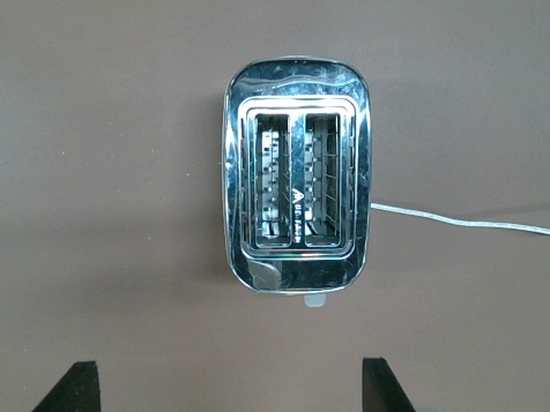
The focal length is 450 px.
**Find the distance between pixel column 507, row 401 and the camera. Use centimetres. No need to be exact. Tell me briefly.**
The estimated depth of pixel column 507, row 401 from the camera is 70 centimetres.

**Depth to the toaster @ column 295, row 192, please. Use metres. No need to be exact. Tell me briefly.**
The toaster @ column 295, row 192 appears at a camera distance of 0.47 metres.

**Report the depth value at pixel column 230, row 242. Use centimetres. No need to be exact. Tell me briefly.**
In camera coordinates, pixel column 230, row 242 has a depth of 48 centimetres.

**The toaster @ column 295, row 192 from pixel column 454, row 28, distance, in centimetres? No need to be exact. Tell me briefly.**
The distance separating the toaster @ column 295, row 192 and pixel column 454, row 28 is roughly 36 centimetres.

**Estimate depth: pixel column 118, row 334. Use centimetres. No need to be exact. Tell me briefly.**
Measured from the camera, pixel column 118, row 334 is 67 centimetres away.

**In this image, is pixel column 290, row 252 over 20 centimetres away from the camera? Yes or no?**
Yes

